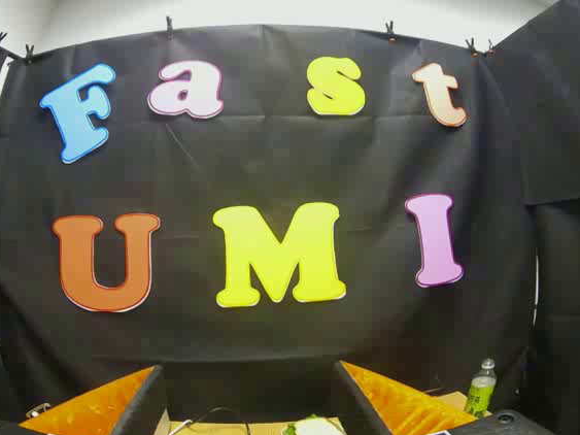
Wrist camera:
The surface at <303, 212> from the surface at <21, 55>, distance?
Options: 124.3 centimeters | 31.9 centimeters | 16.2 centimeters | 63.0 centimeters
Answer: 124.3 centimeters
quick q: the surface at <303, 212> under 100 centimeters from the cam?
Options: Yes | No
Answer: Yes
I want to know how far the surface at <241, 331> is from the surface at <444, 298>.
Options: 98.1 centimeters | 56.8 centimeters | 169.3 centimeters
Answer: 56.8 centimeters
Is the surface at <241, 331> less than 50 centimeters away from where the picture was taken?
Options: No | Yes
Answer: No
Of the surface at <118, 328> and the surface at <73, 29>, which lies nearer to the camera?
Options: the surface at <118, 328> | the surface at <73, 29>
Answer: the surface at <118, 328>
